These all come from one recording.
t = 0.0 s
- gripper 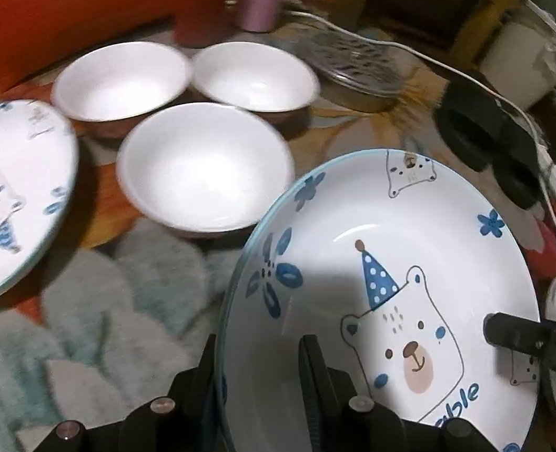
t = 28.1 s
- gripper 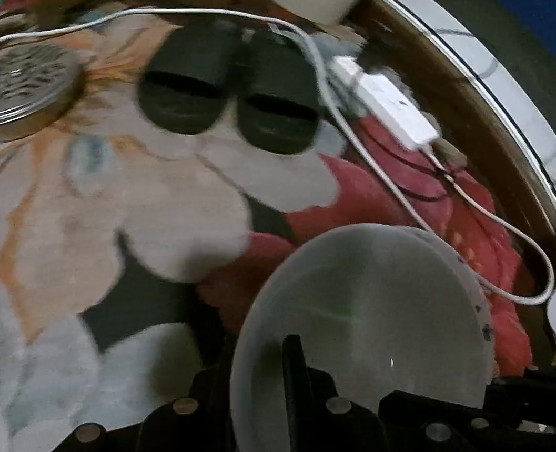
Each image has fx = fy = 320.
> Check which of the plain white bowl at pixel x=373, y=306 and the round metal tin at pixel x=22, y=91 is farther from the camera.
round metal tin
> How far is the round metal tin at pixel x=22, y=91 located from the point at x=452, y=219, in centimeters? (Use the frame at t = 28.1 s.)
53.8
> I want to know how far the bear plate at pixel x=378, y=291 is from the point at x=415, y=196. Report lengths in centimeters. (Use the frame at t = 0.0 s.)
5.4
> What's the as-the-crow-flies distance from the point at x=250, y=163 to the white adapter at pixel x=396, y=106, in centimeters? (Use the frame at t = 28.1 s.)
26.5
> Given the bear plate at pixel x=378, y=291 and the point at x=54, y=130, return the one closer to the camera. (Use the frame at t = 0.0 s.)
bear plate at pixel x=378, y=291
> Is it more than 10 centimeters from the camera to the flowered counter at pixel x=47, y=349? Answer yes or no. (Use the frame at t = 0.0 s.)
yes
